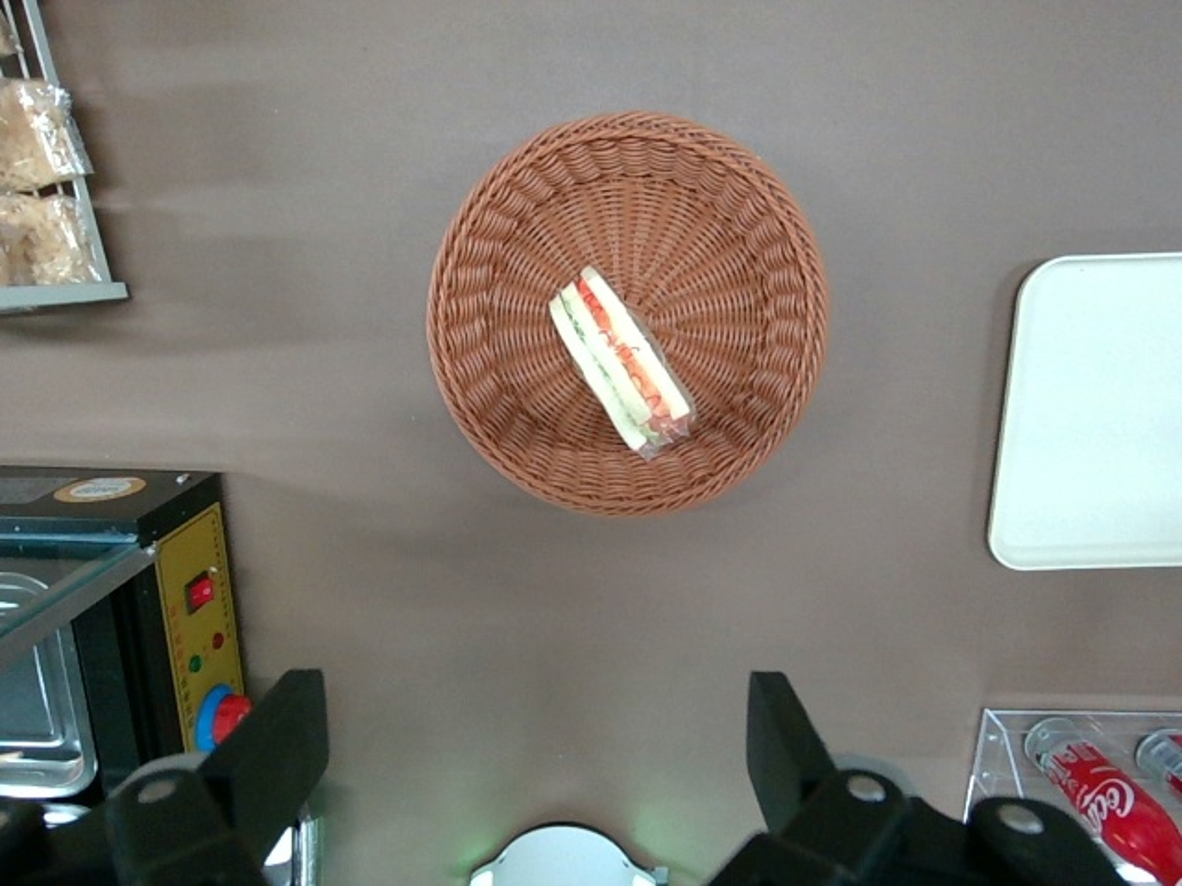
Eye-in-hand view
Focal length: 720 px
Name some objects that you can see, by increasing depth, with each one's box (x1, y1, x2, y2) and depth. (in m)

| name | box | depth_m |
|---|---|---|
| wrapped sandwich | [549, 268, 694, 460] | 0.500 |
| black yellow toaster oven | [0, 467, 249, 805] | 0.517 |
| packaged bread | [0, 194, 102, 286] | 0.534 |
| brown wicker basket | [428, 113, 827, 515] | 0.544 |
| red soda bottle | [1025, 718, 1182, 886] | 0.563 |
| white tray | [990, 253, 1182, 570] | 0.607 |
| clear plastic bin | [964, 709, 1182, 884] | 0.689 |

